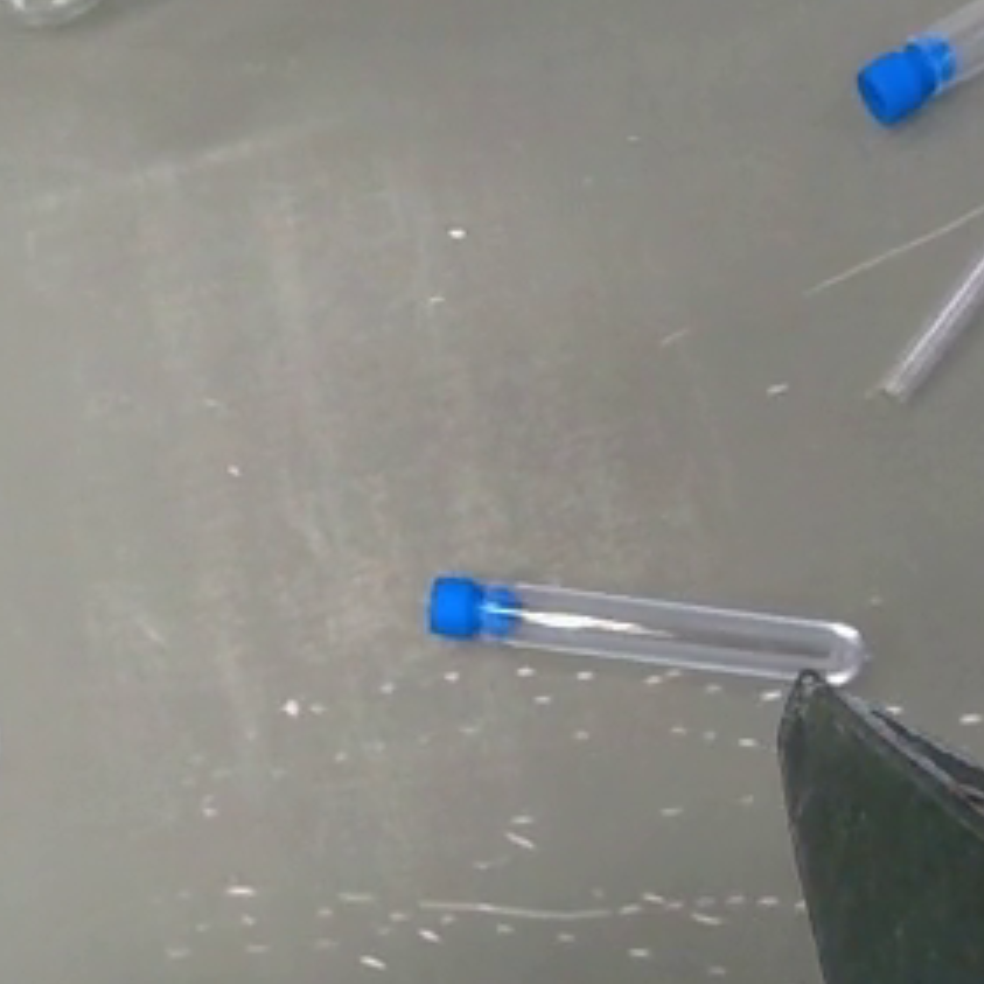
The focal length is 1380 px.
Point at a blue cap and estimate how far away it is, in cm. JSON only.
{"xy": [901, 75], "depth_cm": 28.2}
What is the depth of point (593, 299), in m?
0.300
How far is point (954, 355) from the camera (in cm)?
28.3
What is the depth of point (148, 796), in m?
0.306
